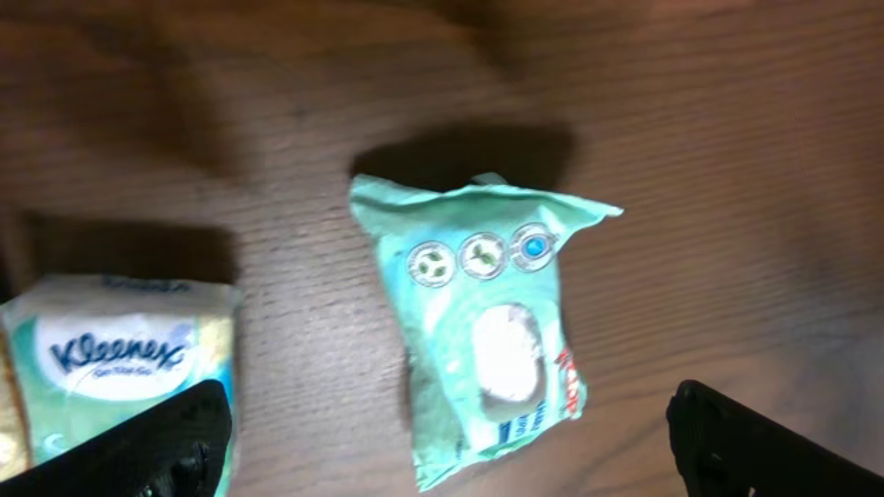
**Question:** In your own frame, how far and which ways do you need to move to touch the green packet at pixel (467,240)? Report lengths in centimetres. Roughly is fine. Don't use digits.
**Answer:** one centimetre to the right, then two centimetres up, then four centimetres forward

